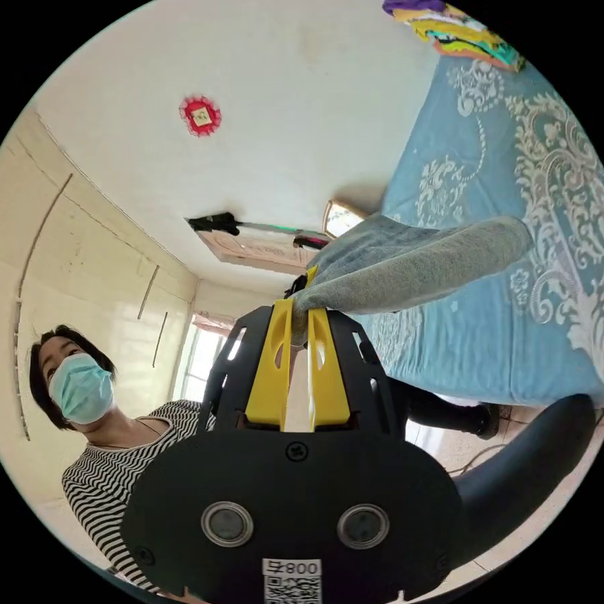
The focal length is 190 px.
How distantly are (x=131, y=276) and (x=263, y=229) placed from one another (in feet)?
7.540

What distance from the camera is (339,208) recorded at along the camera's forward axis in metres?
1.201

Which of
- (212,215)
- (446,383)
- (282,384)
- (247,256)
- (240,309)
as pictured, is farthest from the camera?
(240,309)

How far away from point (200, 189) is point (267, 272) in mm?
1755

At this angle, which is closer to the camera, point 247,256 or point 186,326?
point 247,256

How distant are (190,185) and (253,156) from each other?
27.15 inches

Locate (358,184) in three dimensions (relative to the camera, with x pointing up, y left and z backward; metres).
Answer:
(0.723, -0.351, -1.017)

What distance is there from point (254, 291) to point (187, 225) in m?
2.114

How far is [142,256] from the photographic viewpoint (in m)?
2.313

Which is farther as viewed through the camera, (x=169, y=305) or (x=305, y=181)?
(x=169, y=305)

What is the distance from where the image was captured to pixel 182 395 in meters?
3.576

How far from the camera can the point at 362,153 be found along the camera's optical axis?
2.622 feet

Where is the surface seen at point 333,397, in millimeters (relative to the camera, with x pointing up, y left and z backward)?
(-36, -12, -65)

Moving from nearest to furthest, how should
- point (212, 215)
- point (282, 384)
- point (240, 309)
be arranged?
1. point (282, 384)
2. point (212, 215)
3. point (240, 309)

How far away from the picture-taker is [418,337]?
47.3 centimetres

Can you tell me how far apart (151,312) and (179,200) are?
7.635ft

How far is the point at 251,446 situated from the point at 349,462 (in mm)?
28

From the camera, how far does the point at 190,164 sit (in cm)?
100.9

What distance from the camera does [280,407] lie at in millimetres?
62

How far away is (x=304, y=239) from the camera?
1733mm

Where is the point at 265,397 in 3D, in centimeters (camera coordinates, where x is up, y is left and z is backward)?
(-3.5, 1.4, -6.5)

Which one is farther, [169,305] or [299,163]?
[169,305]

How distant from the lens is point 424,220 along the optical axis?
554 mm
